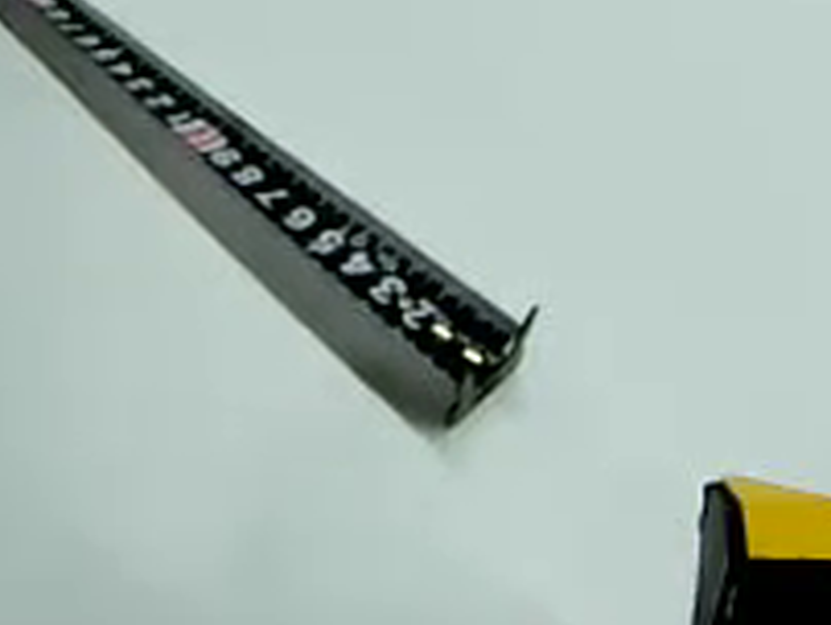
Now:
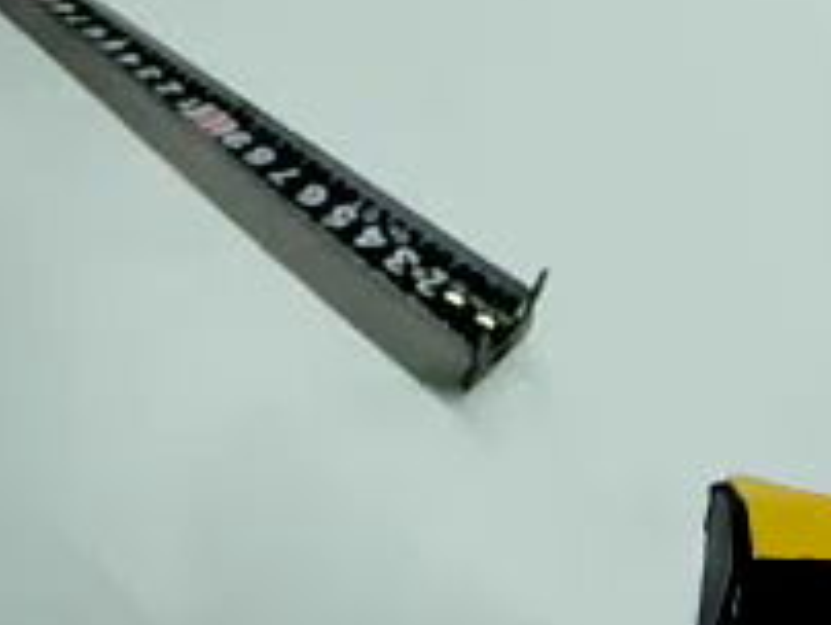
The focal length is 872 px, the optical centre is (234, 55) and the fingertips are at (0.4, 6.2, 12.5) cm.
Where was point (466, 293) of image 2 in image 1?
[453, 327]
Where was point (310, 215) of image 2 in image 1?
[296, 240]
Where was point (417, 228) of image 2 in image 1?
[406, 255]
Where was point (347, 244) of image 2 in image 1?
[333, 271]
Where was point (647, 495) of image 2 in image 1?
[645, 515]
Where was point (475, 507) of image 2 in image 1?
[467, 533]
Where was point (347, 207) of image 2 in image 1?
[335, 232]
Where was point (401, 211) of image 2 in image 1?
[390, 237]
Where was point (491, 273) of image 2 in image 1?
[480, 306]
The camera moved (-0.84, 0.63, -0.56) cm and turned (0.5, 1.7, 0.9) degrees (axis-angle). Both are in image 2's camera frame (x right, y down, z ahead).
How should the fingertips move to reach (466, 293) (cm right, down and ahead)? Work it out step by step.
In image 1: (453, 327)
Lens distortion: noticeable, but triangulation still works here
Corrected for the turn = (453, 327) rotated by (-0.5, -1.7, -0.9) degrees = (431, 330)
Disparity in y = 330 - 293 = 37 px
Pixels from centre = 330 - 55 = 275 px
Depth = (focal length * move down - pixels from centre * move ahead) / disparity = (872 * 0.63 - 275 * (-0.56)) / 37 = (549.36 - (-154)) / 37 = 703.36 / 37 = 19.0 cm
Right of the camera ≈ 5.3 cm
Down from the camera ≈ 5.5 cm
From the fingertips = (right, down, depth) - fingertips = (5.3, 5.5, 19.0) - (0.4, 6.2, 12.5) = (4.9, -0.7, 6.5) cm
If I closed now, would that point be between the fingertips? no
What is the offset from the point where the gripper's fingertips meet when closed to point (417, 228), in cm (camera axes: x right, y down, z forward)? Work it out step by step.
In image 1: (406, 255)
Lens distortion: small
Corrected for the turn = (406, 255) rotated by (-0.5, -1.7, -0.9) degrees = (383, 259)
Disparity in x = 383 - 417 = -34 px
Pixels from centre = 383 - 234 = 149 px
Depth = (focal length * move right - pixels from centre * move ahead) / disparity = (872 * (-0.84) - 149 * (-0.56)) / (-34) = (-732.48 - (-83.44)) / (-34) = -649.04 / (-34) = 19.1 cm
Right of the camera = (x - centre x) * depth / focal length = (417 - 234) * 19.1 / 872 = 4.0 cm
Down from the camera = (y - centre y) * depth / focal length = (228 - 55) * 19.1 / 872 = 3.8 cm
From the fingertips = (right, down, depth) - fingertips = (4.0, 3.8, 19.1) - (0.4, 6.2, 12.5) = (3.6, -2.4, 6.6) cm
If I closed now, would that point be between the fingertips? no
